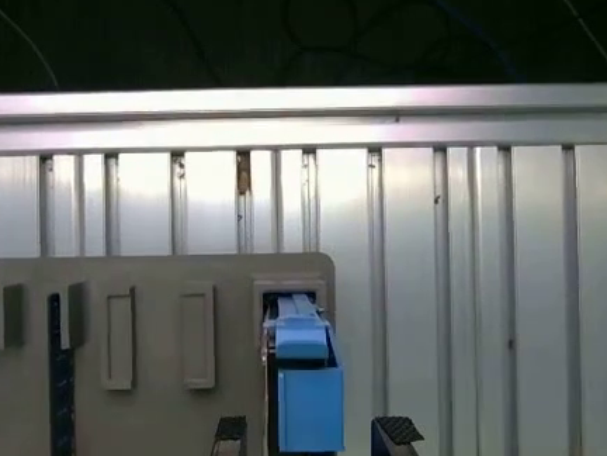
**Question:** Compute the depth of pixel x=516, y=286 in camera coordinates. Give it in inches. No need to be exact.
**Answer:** 14 inches

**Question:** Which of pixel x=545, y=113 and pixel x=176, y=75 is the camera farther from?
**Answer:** Pixel x=176, y=75

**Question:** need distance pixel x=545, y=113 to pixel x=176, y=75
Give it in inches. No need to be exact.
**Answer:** 37 inches

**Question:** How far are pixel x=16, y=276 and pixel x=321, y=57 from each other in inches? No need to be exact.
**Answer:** 37 inches

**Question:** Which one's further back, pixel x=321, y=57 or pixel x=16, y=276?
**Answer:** Pixel x=321, y=57

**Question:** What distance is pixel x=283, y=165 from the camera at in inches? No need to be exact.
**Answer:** 13 inches

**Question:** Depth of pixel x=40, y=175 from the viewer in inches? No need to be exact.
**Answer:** 13 inches

